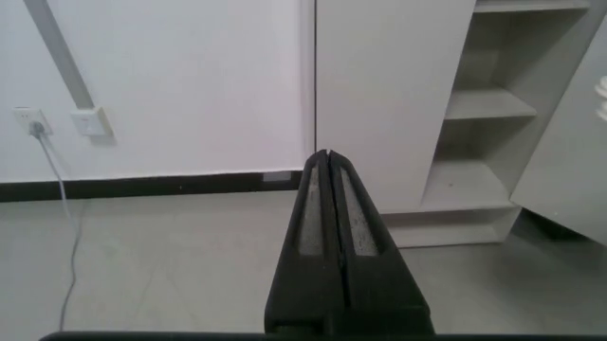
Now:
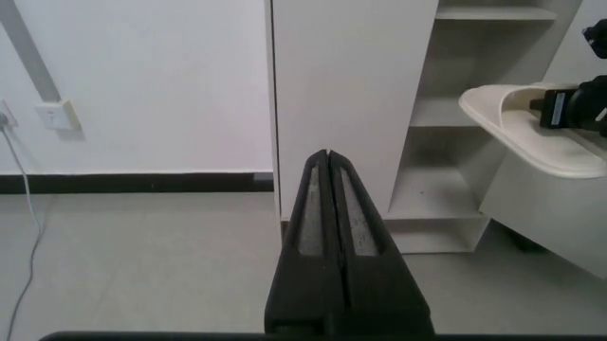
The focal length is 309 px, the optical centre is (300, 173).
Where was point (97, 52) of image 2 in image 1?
[130, 59]
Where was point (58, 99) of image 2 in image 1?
[91, 106]
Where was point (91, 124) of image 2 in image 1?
[123, 129]
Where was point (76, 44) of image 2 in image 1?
[110, 52]
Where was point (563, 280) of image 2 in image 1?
[597, 268]
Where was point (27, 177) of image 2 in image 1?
[62, 183]
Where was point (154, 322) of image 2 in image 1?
[196, 319]
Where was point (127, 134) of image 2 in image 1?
[158, 138]
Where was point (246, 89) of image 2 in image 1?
[273, 89]
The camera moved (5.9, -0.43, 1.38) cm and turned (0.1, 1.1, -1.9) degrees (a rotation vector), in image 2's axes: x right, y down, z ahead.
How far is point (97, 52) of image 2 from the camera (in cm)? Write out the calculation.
Same point in image 1: (130, 59)
Lens distortion: small
Corrected for the turn = (130, 59) rotated by (-0.1, -1.1, 1.9) degrees = (126, 53)
Disparity in x = 126 - 97 = 29 px
Pixels from centre = 126 - 300 = -174 px
Depth = (focal length * move right - pixels from centre * move ahead) / disparity = (309 * 5.9 - (-174) * 1.38) / 29 = (1823.1 - (-240.12)) / 29 = 2063.22 / 29 = 71.1 cm
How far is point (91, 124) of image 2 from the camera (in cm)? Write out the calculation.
Same point in image 1: (123, 129)
Lens distortion: small
Corrected for the turn = (123, 129) rotated by (-0.1, -1.1, 1.9) degrees = (117, 123)
Disparity in x = 117 - 91 = 26 px
Pixels from centre = 117 - 300 = -183 px
Depth = (focal length * move right - pixels from centre * move ahead) / disparity = (309 * 5.9 - (-183) * 1.38) / 26 = (1823.1 - (-252.54)) / 26 = 2075.64 / 26 = 79.8 cm
